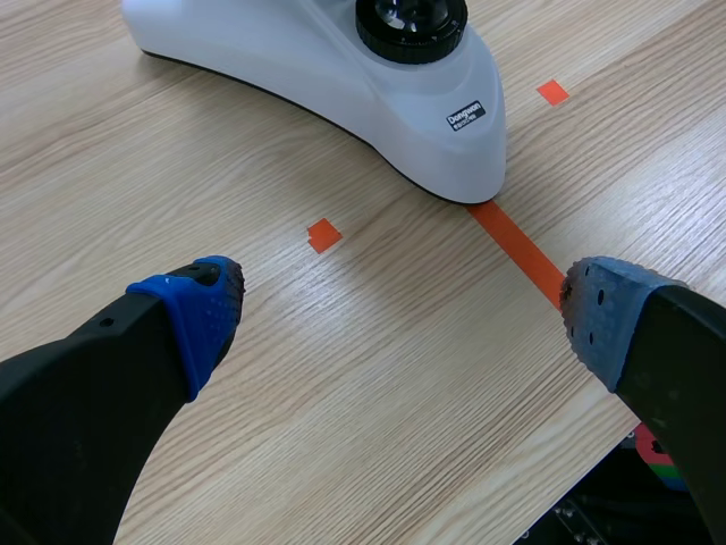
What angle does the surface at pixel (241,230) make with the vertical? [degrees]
90
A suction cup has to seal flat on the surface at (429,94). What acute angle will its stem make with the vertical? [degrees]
32
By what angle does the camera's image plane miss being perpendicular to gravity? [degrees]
22
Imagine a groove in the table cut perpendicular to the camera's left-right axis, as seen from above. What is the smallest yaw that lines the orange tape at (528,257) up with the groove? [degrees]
38
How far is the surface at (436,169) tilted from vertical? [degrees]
18
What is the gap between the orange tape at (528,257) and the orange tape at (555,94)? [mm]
105
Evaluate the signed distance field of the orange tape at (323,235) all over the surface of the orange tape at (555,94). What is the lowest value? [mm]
196
